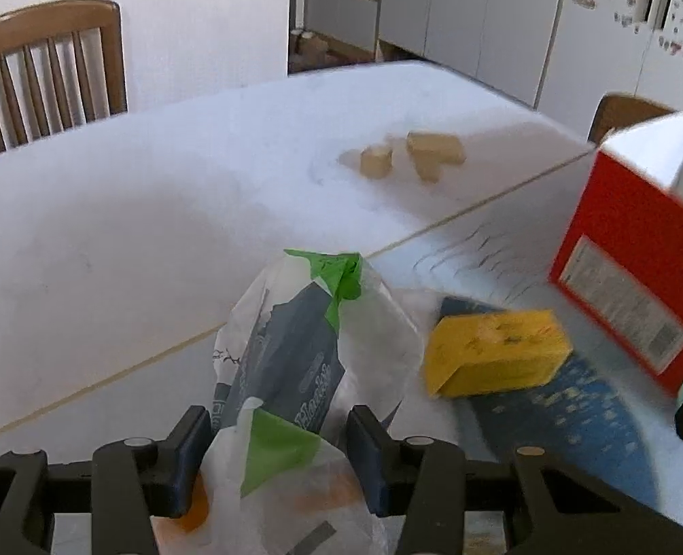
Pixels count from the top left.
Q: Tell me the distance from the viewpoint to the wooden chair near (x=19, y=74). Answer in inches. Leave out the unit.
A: 33.7
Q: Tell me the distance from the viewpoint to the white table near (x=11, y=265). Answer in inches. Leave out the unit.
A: 11.7
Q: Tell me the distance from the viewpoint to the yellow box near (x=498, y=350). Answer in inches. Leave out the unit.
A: 9.8
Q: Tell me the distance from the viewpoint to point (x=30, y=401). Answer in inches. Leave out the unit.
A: 9.0
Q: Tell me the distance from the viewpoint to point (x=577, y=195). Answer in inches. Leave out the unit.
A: 17.5
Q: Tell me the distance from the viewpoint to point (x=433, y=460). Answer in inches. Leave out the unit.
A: 3.8
